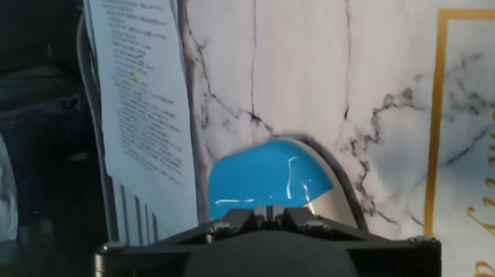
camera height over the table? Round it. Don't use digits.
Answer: twenty-two centimetres
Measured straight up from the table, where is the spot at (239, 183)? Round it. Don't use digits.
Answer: two centimetres
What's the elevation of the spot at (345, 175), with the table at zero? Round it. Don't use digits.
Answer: zero centimetres
